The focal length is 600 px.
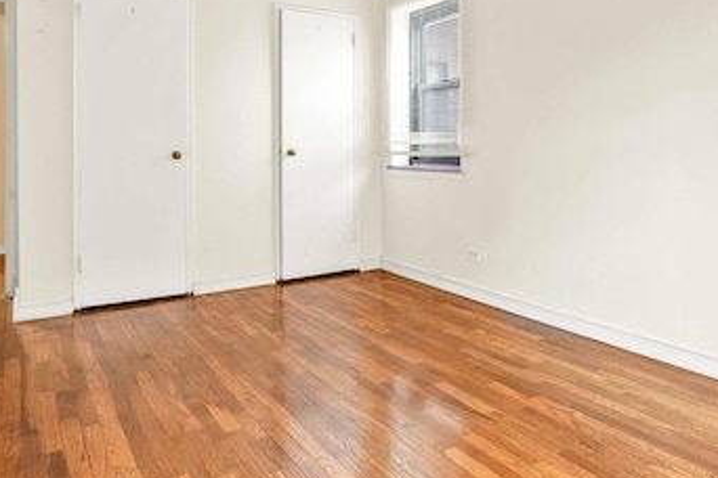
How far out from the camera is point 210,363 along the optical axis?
11.1ft

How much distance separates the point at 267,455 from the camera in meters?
2.35

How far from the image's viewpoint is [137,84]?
449cm

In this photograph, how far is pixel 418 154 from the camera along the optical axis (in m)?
4.80

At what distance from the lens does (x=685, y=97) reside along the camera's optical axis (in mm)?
2608

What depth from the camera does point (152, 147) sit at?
4595 mm

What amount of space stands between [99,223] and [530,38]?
3.18 metres

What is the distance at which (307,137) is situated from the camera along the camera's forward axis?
5047 millimetres

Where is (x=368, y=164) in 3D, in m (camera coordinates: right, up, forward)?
(0.11, 0.67, 5.34)

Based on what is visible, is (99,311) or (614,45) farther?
(99,311)

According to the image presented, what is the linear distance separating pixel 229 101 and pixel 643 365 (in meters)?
3.51

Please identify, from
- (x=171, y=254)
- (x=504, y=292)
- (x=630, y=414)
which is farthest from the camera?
(x=171, y=254)

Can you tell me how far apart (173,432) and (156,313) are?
1.95 meters

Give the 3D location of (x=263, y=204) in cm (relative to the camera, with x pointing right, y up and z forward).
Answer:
(-72, 30, 503)

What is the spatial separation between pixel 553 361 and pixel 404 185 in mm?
2365

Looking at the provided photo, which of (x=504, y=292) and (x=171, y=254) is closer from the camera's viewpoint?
(x=504, y=292)

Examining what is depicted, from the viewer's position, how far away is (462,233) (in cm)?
439

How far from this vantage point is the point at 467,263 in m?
4.37

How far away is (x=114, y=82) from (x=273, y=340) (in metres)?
2.19

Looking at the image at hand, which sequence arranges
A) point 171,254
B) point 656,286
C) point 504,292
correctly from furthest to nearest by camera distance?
point 171,254 > point 504,292 > point 656,286

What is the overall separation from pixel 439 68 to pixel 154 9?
2096 mm

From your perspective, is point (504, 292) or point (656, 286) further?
point (504, 292)

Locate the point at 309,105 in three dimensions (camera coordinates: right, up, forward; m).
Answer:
(-0.38, 1.12, 5.01)
